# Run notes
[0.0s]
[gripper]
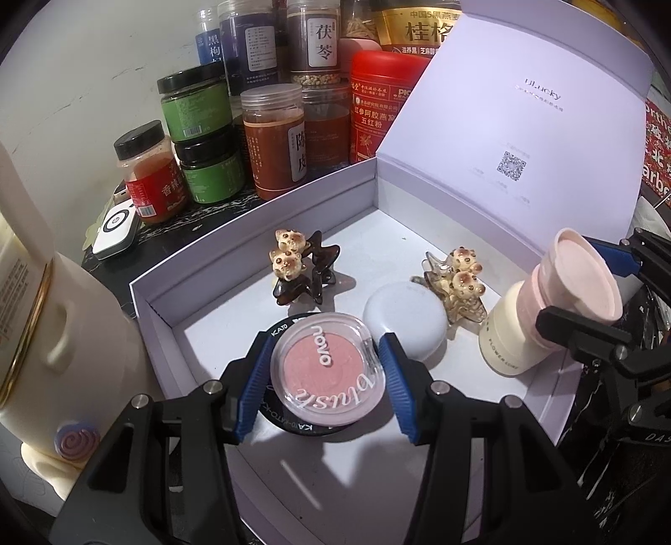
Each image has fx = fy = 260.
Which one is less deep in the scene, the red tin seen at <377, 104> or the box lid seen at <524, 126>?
the box lid
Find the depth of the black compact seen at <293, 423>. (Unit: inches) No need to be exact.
~4 inches
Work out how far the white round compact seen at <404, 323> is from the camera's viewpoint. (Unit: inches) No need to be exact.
~5 inches
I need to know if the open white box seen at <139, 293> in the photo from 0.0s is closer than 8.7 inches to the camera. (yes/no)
yes
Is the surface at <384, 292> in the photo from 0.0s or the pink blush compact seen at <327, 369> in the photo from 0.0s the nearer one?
the pink blush compact seen at <327, 369> in the photo from 0.0s
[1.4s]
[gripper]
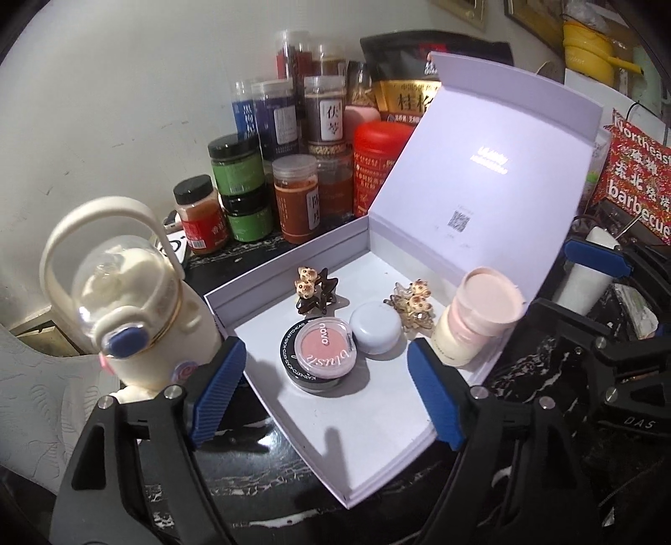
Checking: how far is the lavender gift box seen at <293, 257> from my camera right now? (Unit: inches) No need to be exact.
~11 inches
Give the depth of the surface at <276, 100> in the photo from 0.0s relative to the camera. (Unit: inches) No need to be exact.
~8 inches
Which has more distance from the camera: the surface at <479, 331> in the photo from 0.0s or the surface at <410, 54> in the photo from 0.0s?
the surface at <410, 54> in the photo from 0.0s
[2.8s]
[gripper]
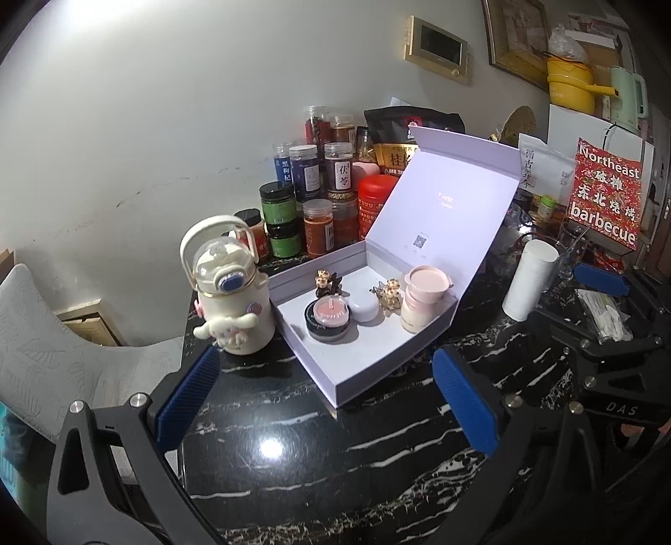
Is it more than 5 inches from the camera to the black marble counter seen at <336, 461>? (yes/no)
yes
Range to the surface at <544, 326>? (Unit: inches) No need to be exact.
~13 inches
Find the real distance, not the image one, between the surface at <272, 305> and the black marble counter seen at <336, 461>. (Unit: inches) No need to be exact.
~9 inches
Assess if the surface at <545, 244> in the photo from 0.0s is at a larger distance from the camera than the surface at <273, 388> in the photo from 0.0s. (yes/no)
yes
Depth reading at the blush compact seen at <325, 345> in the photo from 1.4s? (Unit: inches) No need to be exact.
~8 inches
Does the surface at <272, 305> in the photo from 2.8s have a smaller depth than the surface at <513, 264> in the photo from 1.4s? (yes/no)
no
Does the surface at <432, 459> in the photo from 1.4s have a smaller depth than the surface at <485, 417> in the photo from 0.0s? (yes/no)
no
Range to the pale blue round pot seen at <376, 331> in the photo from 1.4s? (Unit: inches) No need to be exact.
~9 inches
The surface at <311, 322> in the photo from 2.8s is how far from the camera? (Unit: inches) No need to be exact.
~14 inches
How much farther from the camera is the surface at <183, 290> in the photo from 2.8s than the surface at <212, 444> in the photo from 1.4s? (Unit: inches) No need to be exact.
20 inches
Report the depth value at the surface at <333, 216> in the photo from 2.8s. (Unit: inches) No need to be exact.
~21 inches
